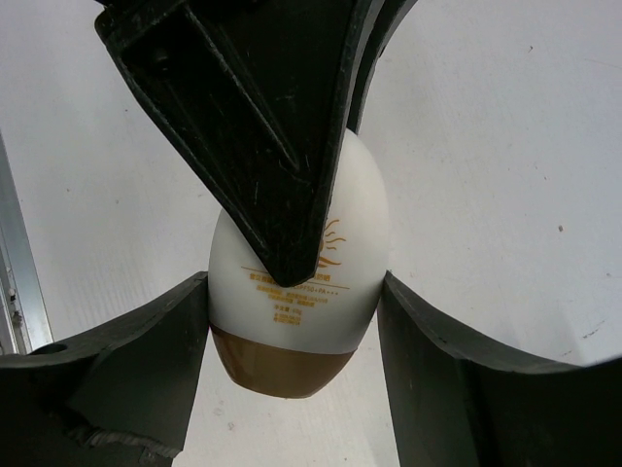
- the white oval compact at 301,331 further than 5cm from cam
- yes
- how far away is the surface at 190,431 from the camera in this shot
- 29.6cm
- What depth would a depth sensor at the camera report for the surface at 604,306?
- 39.7cm
- Okay, how far behind the surface at 253,44 does the surface at 141,170 sit?
- 22.0cm
- Of the surface at 221,260 and the surface at 498,307, which one is farther from the camera?
- the surface at 498,307
- Estimate how far from the lens the surface at 90,287 is.
- 29.7cm
- how far the surface at 253,44 from the surface at 90,287
- 26.9cm
